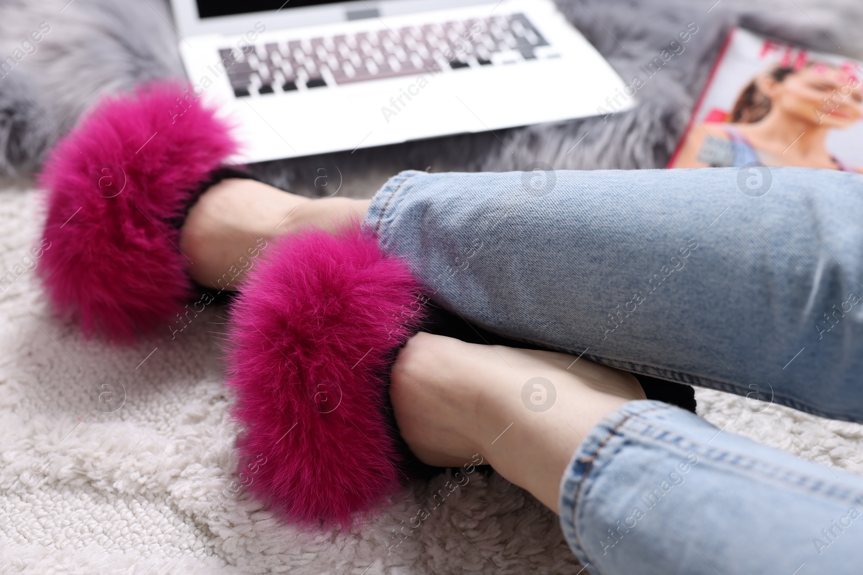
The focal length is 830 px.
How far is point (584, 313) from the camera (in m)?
0.442
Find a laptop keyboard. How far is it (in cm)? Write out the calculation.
Position in the image: (379, 54)
Edge pixels: (230, 73), (540, 36)
Apparent size = √((540 − 230)² + (73 − 36)²) = 312 px
Real size ≈ 26.5 cm
Distance from the camera = focal length × real size ÷ apparent size = 830 × 26.5 ÷ 312 = 70.5 cm
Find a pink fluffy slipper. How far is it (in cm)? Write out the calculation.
Position in the image: (321, 373)
Edge pixels: (308, 523), (329, 236)
Apparent size = √((329 − 308)² + (523 − 236)²) = 288 px
Real size ≈ 16.0 cm
Distance from the camera = focal length × real size ÷ apparent size = 830 × 16.0 ÷ 288 = 46.1 cm
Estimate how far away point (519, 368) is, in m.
0.446
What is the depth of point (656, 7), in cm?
73.5
